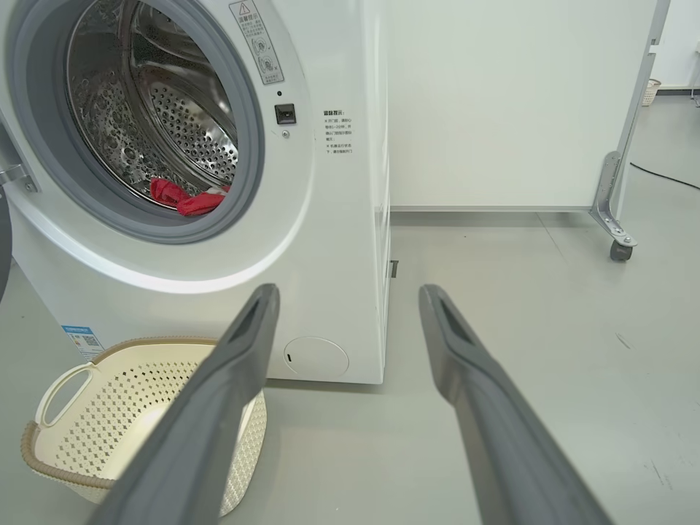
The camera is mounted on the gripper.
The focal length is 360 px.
Compare the plain white partition panel at (510, 110) with pixel (357, 405): which one is closer to the camera?

pixel (357, 405)

Now determine: pixel (407, 220) or the castor wheel at (620, 252), which is farther from the camera?

pixel (407, 220)

From where this photo was taken, how far away is pixel (66, 76)? A rough figure will do.

about 44 cm

When you look at this photo, can you tell me which of the two, pixel (434, 306) or pixel (47, 53), is positioned farther away from the camera that took it?

pixel (47, 53)

